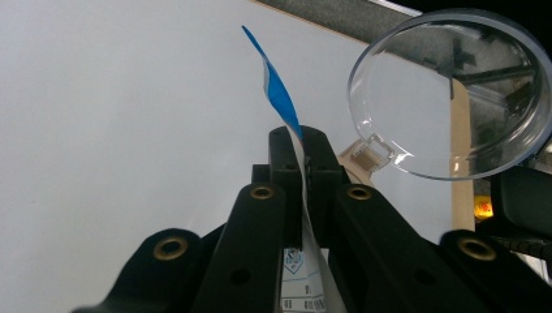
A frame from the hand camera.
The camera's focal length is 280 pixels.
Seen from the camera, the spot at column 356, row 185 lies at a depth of 8.3 cm.
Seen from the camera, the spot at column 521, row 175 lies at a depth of 35.6 cm.
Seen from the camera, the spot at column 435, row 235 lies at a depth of 27.0 cm.
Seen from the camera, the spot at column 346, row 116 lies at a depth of 29.7 cm.
